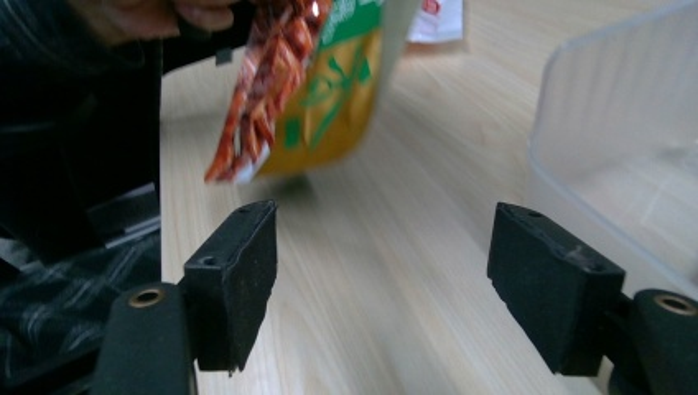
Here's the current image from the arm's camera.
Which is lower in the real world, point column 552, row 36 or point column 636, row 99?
point column 552, row 36
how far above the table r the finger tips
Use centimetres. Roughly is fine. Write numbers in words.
nine centimetres
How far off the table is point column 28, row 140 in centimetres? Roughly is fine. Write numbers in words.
four centimetres
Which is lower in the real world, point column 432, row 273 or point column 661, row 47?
point column 432, row 273
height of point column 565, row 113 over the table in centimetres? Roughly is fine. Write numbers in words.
six centimetres
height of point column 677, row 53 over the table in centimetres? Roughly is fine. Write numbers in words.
seven centimetres
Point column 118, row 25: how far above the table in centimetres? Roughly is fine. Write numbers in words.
eleven centimetres
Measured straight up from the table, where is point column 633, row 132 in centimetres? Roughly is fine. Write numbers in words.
two centimetres
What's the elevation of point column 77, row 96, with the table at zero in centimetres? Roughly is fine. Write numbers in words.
five centimetres
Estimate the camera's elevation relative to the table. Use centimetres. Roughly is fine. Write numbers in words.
seventeen centimetres
